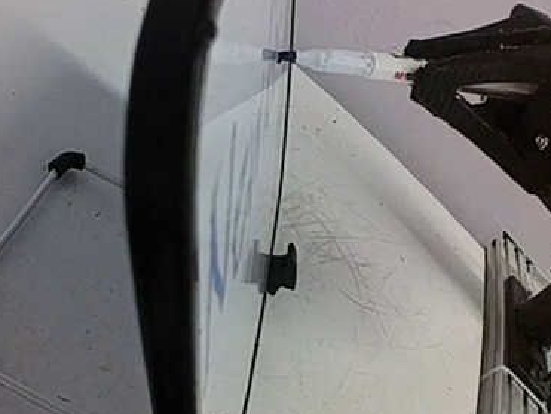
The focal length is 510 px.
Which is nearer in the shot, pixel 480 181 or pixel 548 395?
pixel 548 395

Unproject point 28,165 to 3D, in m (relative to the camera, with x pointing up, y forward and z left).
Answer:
(0.025, 0.279, 0.148)

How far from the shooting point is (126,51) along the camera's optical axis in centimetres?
44.5

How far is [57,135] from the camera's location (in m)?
0.313

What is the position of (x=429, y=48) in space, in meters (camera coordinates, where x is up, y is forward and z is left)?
(0.061, 0.187, -0.062)

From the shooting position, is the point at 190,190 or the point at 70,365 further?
the point at 70,365

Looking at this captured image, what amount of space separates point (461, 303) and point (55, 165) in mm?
440

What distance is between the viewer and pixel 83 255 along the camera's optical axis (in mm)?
263

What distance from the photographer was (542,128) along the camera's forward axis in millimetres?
195

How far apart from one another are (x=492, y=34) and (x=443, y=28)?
0.518 metres

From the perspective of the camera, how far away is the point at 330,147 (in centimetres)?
58.1

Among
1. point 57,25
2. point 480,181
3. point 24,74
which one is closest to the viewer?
point 24,74

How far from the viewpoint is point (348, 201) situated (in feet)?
1.681

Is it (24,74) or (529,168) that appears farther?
(24,74)

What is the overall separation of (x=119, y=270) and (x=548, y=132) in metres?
0.230

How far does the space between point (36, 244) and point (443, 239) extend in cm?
50.4

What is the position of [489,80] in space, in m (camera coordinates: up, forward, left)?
(0.048, 0.181, -0.084)

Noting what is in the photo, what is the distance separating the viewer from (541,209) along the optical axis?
680mm

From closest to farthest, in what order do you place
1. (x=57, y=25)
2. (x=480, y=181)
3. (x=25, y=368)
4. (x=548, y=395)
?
(x=25, y=368) < (x=57, y=25) < (x=548, y=395) < (x=480, y=181)

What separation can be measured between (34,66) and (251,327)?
252 millimetres

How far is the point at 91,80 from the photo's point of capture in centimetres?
37.8

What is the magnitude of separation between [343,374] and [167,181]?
315mm

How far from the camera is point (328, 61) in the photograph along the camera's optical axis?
18.0 cm
